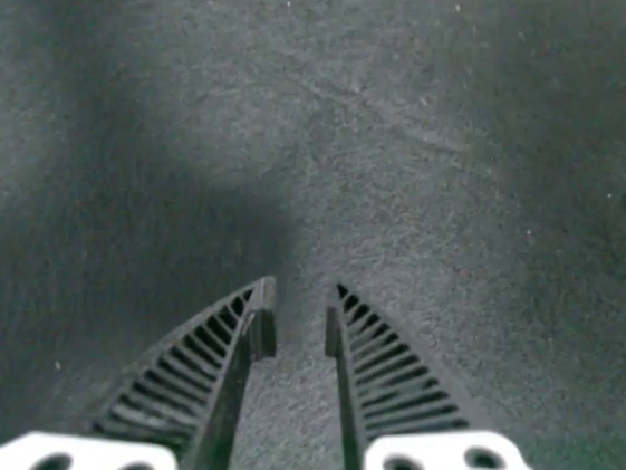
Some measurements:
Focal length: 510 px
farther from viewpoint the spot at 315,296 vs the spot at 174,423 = The spot at 315,296
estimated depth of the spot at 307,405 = 6 in
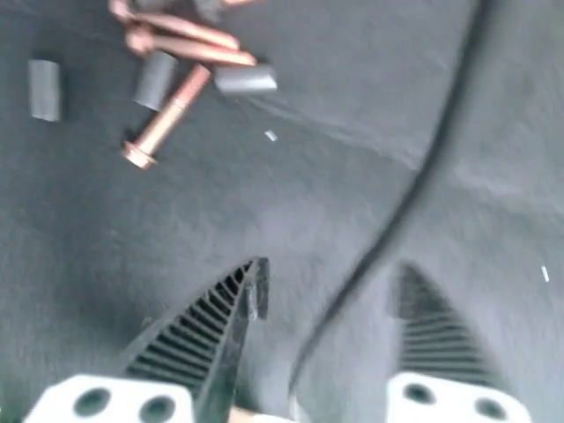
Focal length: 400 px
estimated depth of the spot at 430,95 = 11 in
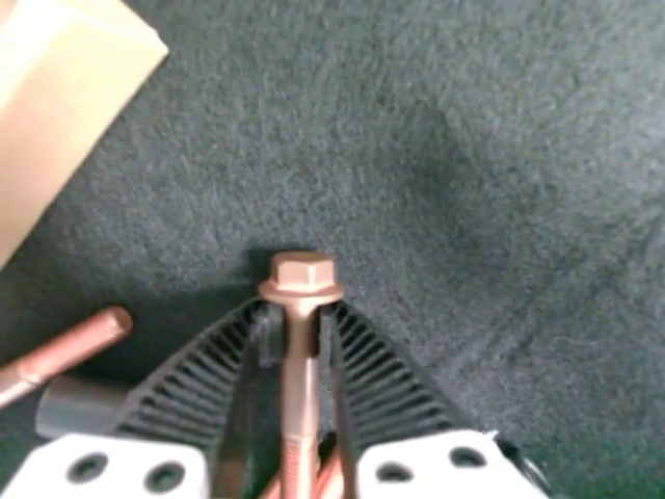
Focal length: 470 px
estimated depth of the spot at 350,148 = 4 in
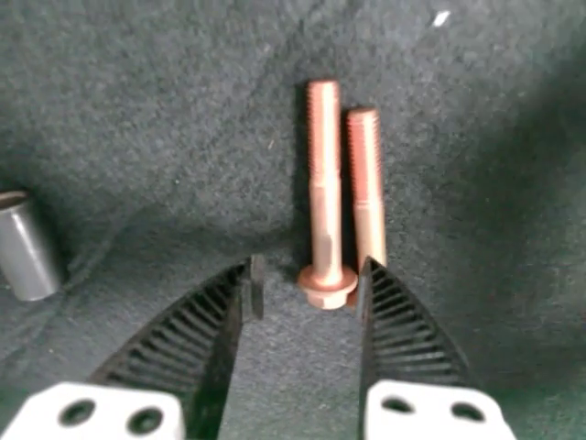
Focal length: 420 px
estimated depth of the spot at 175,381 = 3 in
